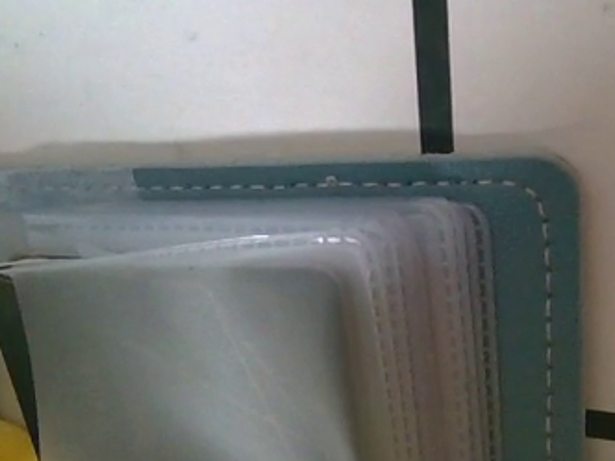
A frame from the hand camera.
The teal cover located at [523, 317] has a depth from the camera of 0.078 meters.
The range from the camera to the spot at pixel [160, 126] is 0.101 meters.
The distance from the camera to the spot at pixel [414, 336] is 0.079 meters.
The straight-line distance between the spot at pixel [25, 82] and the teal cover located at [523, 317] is 0.076 meters.
